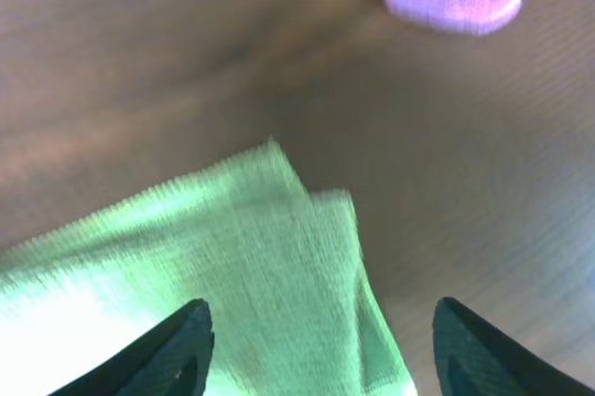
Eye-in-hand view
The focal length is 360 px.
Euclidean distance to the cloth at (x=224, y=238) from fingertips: 0.066 m
